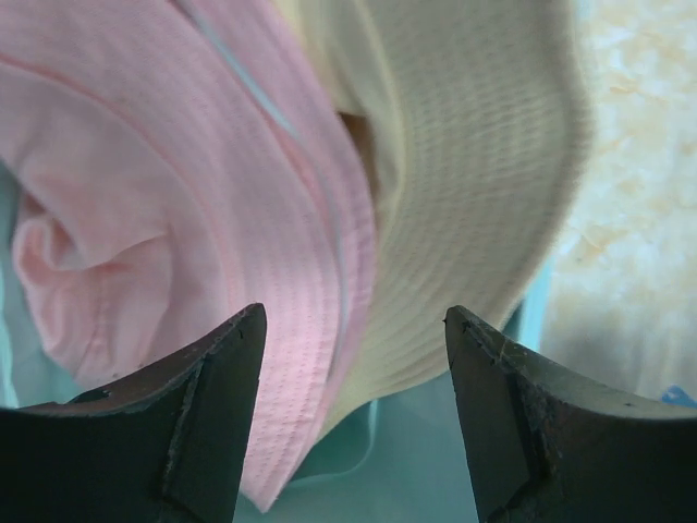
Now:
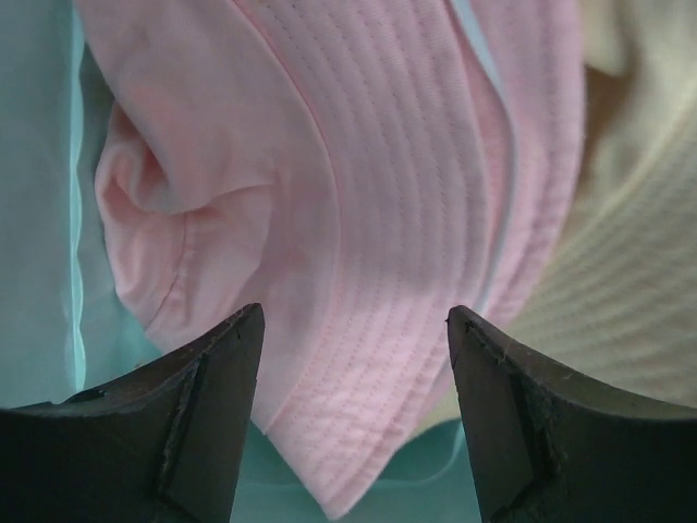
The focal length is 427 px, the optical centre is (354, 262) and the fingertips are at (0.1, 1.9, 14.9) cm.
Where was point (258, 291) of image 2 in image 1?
[171, 325]
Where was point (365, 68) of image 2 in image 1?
[206, 136]
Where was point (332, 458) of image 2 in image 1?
[256, 455]
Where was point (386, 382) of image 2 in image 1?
[289, 380]
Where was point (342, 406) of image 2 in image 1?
[257, 408]
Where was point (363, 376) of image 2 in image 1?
[269, 378]
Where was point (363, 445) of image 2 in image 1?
[279, 438]
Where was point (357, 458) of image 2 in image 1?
[277, 450]
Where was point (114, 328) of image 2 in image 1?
[45, 381]
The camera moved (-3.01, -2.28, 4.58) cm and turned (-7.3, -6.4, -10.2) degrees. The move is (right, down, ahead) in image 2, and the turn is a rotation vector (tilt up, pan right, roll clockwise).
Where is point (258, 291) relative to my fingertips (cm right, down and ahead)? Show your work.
Match in image 1: (171, 325)
Lens distortion: small
With the camera's turn undone = (171, 325) rotated by (7.3, 6.4, 10.2) degrees = (223, 241)
Parallax in y = 241 - 291 = -50 px
Pixels from centre = 241 - 262 = -21 px
Depth = (focal length × move down - pixels from centre × move ahead) / parallax = (427 × (-2.28) - (-21) × 4.58) / (-50) = (-973.56 - (-96.18)) / (-50) = -877.38 / (-50) = 17.5 cm
Right of the camera = (x - centre x) × depth / focal length = (258 - 354) × 17.5 / 427 = -3.9 cm
Down from the camera = (y - centre y) × depth / focal length = (291 - 262) × 17.5 / 427 = 1.2 cm
From the fingertips = (right, down, depth) - fingertips = (-3.9, 1.2, 17.5) - (0.1, 1.9, 14.9) = (-4.0, -0.7, 2.6) cm
Between the fingers? no
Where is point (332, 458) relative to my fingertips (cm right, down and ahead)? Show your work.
Match in image 1: (256, 455)
Lens distortion: small
With the camera's turn undone = (256, 455) rotated by (7.3, 6.4, 10.2) degrees = (283, 375)
Parallax in y = 375 - 458 = -83 px
Pixels from centre = 375 - 262 = 113 px
Depth = (focal length × move down - pixels from centre × move ahead) / parallax = (427 × (-2.28) - 113 × 4.58) / (-83) = (-973.56 - 517.54) / (-83) = -1491.1 / (-83) = 18.0 cm
Right of the camera = (x - centre x) × depth / focal length = (332 - 354) × 18.0 / 427 = -0.9 cm
Down from the camera = (y - centre y) × depth / focal length = (458 - 262) × 18.0 / 427 = 8.3 cm
From the fingertips = (right, down, depth) - fingertips = (-0.9, 8.3, 18.0) - (0.1, 1.9, 14.9) = (-1.0, 6.4, 3.1) cm
Between the fingers? no
